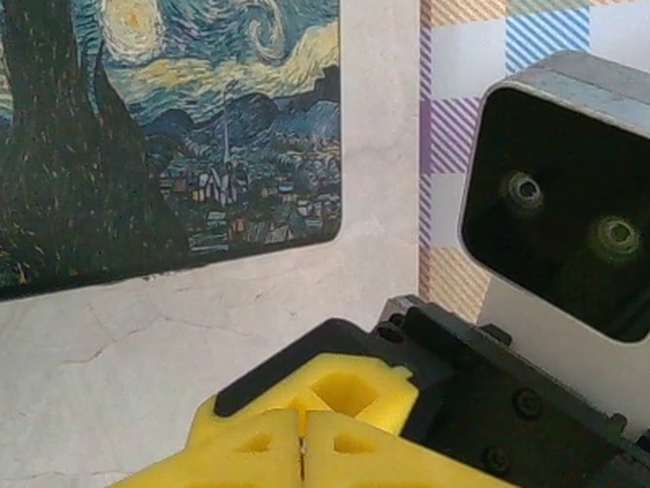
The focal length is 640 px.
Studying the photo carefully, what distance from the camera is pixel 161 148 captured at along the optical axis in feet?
0.745

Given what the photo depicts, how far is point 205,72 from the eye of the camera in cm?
24.6

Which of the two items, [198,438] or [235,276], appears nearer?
[198,438]

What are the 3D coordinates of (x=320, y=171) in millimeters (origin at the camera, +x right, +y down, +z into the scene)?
(-3, -38, 330)

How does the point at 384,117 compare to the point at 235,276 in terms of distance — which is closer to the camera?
the point at 235,276

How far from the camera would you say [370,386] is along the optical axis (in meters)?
0.127

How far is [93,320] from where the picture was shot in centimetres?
31.1

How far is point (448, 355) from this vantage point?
14.6cm

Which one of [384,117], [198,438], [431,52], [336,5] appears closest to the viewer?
[198,438]

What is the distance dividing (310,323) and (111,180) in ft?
1.025

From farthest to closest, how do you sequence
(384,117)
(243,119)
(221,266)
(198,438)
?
(384,117) → (221,266) → (243,119) → (198,438)

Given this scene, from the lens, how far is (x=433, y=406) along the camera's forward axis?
140 millimetres

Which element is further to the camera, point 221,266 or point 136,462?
point 221,266

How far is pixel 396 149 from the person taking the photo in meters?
0.644

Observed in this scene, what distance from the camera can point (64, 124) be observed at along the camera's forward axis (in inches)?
7.47

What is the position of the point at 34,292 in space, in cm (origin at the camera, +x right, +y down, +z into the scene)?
(-8.5, 1.4, 18.5)

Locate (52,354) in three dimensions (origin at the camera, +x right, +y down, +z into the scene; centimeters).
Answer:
(-12.6, 5.1, 29.2)

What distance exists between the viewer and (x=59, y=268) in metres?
0.191

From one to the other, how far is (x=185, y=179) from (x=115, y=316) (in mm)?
118

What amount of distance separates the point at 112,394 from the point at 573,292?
0.261 m

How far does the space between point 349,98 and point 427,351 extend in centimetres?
42.6

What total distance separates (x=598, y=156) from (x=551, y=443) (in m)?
0.059

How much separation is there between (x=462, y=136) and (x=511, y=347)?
0.621 m
